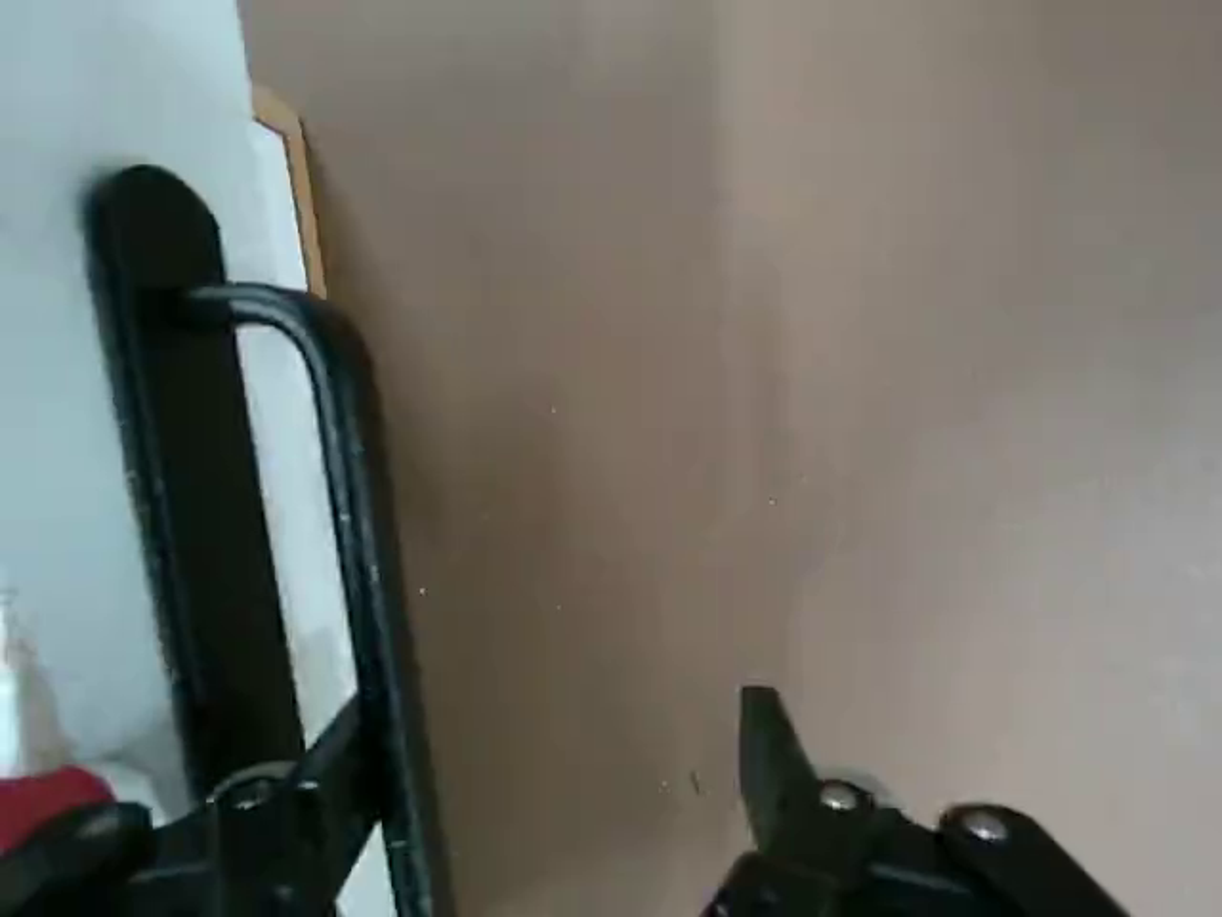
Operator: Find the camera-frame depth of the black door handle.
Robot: roughly 11.8 cm
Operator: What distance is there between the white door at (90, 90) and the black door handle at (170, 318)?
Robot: roughly 3.4 cm
